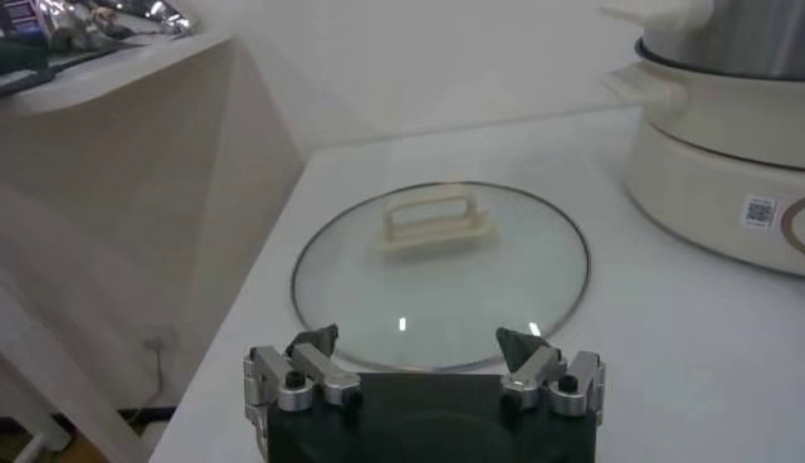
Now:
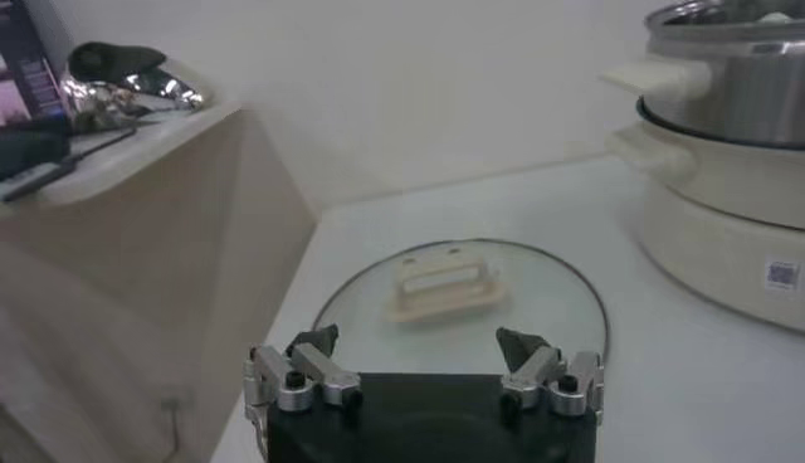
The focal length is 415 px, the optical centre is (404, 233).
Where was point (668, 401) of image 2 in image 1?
[641, 328]
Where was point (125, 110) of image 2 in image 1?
[106, 31]
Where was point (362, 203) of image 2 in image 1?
[353, 146]
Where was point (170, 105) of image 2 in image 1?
[155, 28]
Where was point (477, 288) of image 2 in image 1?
[466, 222]
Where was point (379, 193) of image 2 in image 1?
[370, 137]
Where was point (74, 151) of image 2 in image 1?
[52, 66]
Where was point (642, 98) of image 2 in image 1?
[641, 39]
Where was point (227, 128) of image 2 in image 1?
[215, 60]
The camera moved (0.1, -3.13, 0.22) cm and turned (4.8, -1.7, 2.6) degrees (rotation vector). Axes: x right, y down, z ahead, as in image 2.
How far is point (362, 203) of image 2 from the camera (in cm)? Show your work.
Same point in image 1: (353, 146)
Lens distortion: small
Without the rotation = (353, 146) rotated by (-4.8, 1.7, -2.6) degrees = (363, 184)
Parallax in y = 184 − 203 = -19 px
Pixels from centre = 184 − 233 = -49 px
Depth = (focal length × move down − pixels from centre × move ahead) ÷ parallax = (415 × (-3.13) − (-49) × 0.22) ÷ (-19) = (-1298.95 − (-10.78)) ÷ (-19) = -1288.17 ÷ (-19) = 67.8 cm
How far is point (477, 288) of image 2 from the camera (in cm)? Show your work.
Same point in image 1: (466, 222)
Lens distortion: small
Without the rotation = (466, 222) rotated by (-4.8, 1.7, -2.6) degrees = (479, 254)
Parallax in y = 254 − 288 = -34 px
Pixels from centre = 254 − 233 = 21 px
Depth = (focal length × move down − pixels from centre × move ahead) ÷ parallax = (415 × (-3.13) − 21 × 0.22) ÷ (-34) = (-1298.95 − 4.62) ÷ (-34) = -1303.57 ÷ (-34) = 38.3 cm
